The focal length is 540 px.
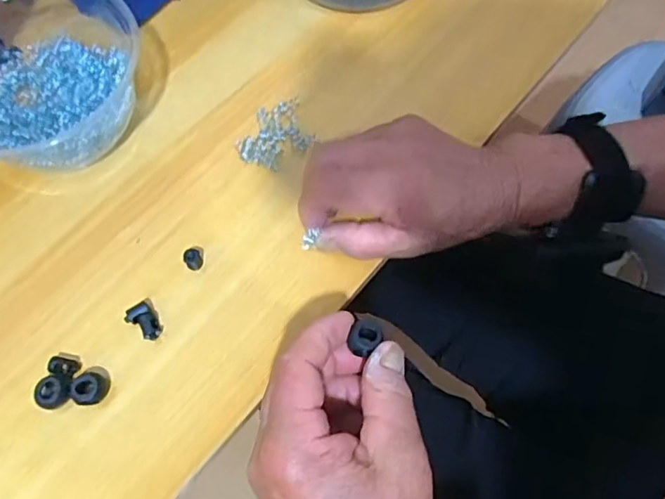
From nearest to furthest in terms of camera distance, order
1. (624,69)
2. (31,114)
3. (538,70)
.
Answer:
(31,114) < (538,70) < (624,69)

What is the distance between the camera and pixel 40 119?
1.139ft

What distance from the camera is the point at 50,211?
0.34m

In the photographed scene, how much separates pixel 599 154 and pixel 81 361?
1.029 ft

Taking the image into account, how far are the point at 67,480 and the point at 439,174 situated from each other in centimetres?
25.1

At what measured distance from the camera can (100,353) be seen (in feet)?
1.00

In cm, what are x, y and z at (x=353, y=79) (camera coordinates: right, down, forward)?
(1.5, -12.3, 38.8)

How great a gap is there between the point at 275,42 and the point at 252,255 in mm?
176

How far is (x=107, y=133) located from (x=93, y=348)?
13.5cm

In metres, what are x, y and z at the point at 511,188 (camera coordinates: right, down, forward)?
(0.100, -0.034, 0.301)

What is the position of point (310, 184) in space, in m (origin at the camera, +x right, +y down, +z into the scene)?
(-0.012, -0.036, 0.300)

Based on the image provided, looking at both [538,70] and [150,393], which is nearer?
[150,393]

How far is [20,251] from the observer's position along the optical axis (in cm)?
33.2

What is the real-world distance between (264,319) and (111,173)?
143mm

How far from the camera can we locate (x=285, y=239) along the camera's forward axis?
1.094 ft

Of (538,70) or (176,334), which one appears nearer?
(176,334)

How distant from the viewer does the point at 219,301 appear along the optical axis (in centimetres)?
32.0

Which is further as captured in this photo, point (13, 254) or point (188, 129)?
point (188, 129)

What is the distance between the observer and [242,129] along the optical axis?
1.201ft

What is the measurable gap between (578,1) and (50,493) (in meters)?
0.48

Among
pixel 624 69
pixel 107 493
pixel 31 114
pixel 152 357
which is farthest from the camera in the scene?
pixel 624 69

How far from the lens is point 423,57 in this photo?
0.40m

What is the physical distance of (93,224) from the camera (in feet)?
1.11
